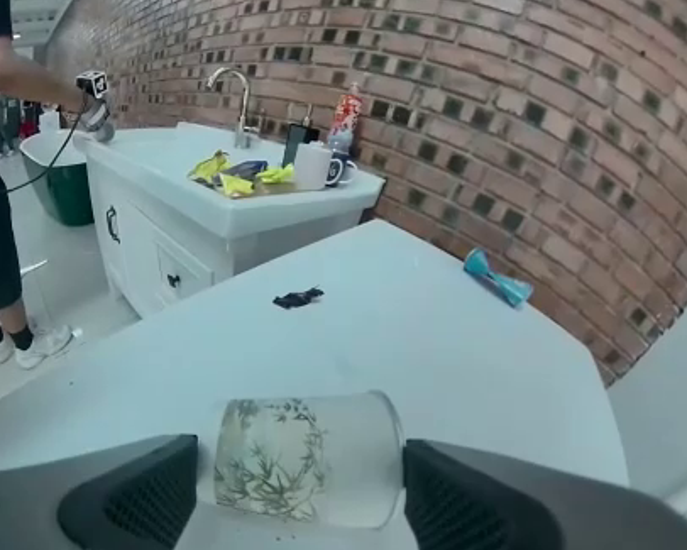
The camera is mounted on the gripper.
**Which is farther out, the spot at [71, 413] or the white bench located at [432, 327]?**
the white bench located at [432, 327]

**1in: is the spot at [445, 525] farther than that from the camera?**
yes

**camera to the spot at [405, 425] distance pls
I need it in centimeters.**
18.5cm

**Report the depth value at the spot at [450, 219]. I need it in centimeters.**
64.6cm

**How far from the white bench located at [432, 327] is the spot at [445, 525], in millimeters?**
273mm

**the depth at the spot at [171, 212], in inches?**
16.2in

